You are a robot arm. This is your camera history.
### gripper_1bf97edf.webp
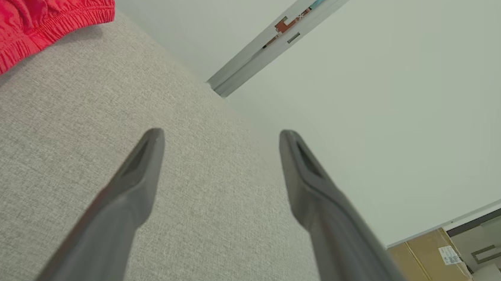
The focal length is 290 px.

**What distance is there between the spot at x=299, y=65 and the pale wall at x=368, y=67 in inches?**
About 7.1 inches.

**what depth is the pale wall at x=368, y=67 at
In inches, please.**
About 31.1 inches.

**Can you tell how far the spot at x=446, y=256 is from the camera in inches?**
About 52.6 inches.

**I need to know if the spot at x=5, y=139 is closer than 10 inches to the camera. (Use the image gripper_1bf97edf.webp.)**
Yes.

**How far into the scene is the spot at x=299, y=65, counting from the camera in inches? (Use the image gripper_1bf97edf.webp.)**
About 30.2 inches.

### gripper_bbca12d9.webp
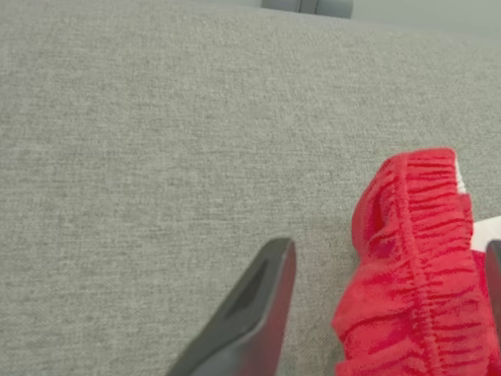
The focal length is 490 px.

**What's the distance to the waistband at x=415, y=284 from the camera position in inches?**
About 4.3 inches.

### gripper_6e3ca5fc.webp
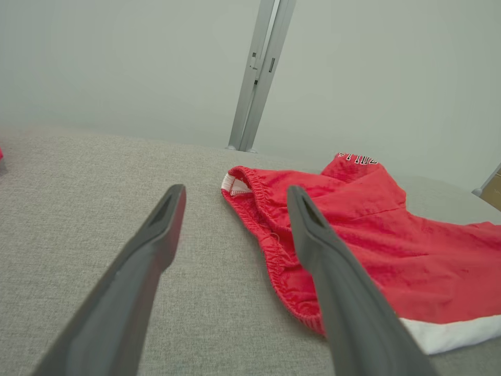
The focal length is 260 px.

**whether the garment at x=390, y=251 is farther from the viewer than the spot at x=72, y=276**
Yes.

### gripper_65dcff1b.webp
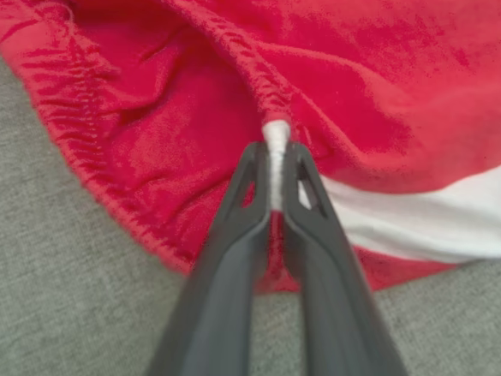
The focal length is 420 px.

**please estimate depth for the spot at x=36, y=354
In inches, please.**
About 4.0 inches.

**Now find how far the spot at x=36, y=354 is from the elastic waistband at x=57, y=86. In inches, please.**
About 2.7 inches.

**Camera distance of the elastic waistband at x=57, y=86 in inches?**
About 4.6 inches.

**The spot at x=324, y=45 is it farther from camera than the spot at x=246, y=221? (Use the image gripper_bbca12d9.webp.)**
Yes.

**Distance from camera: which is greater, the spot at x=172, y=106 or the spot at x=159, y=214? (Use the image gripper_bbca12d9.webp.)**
The spot at x=172, y=106.

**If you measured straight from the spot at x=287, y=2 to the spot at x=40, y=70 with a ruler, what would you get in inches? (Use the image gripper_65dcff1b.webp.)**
About 3.1 inches.

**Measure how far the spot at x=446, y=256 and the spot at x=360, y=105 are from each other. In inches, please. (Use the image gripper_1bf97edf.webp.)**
About 36.0 inches.

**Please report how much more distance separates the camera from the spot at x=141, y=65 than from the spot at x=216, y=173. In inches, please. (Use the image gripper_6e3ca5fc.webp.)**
About 9.3 inches.

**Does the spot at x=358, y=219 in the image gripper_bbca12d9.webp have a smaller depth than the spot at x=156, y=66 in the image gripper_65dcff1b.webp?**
No.

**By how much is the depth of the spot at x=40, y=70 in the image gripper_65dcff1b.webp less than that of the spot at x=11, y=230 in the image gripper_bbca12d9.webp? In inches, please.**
2.3 inches.

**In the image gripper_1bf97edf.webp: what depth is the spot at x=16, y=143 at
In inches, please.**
About 6.8 inches.

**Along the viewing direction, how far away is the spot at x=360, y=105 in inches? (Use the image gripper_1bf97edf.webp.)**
About 33.9 inches.

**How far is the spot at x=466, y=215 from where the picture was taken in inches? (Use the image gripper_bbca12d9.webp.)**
About 4.8 inches.

